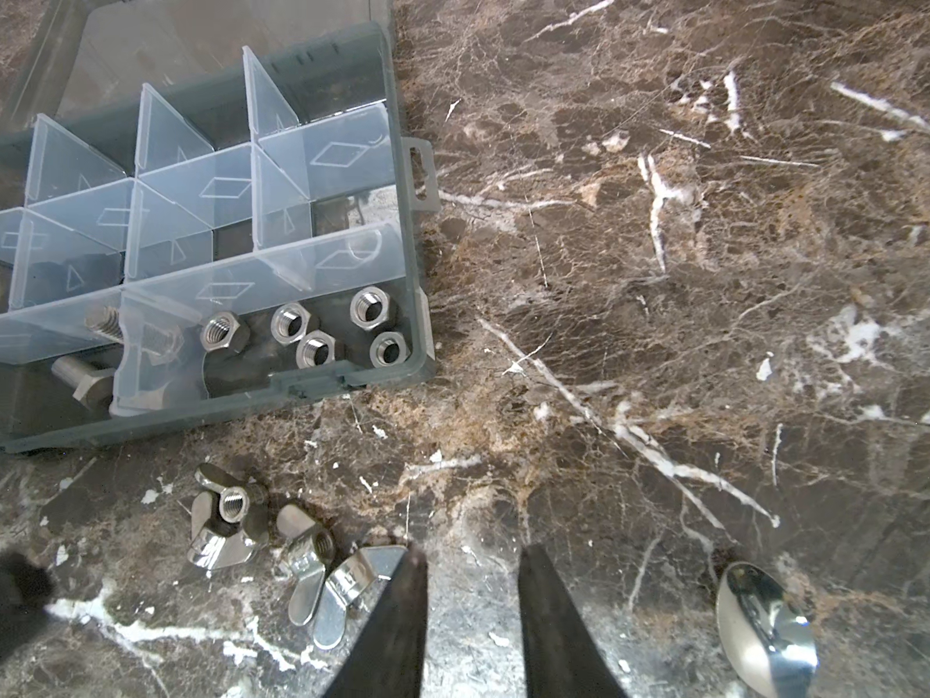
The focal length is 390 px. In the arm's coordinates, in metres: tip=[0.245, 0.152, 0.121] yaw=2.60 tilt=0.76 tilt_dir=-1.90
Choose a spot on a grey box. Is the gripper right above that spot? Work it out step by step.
Grey box: pixel (159, 417)
Going straight down, the gripper lands at: (513, 511)
Gap right in the picture: about -0.167 m
Gap up in the picture: about 0.044 m
Picture right, in the arm's axes = (cos(yaw), sin(yaw)) = (cos(2.60), sin(2.60)) = (-0.857, 0.516)
Picture up, in the arm's axes = (-sin(yaw), cos(yaw)) = (-0.516, -0.857)
Move = gap right * picture right + gap up * picture up = -0.167 * (-0.857, 0.516) + 0.044 * (-0.516, -0.857) = (0.120, -0.124) m
Target = tip + move = (0.245, 0.152) + (0.120, -0.124) = (0.365, 0.028) m
Distance to move = sqrt(0.120^2 + (-0.124)^2) = 0.173 m
Lined up (within 0.02 m)? 0.173 >= 0.02, so no
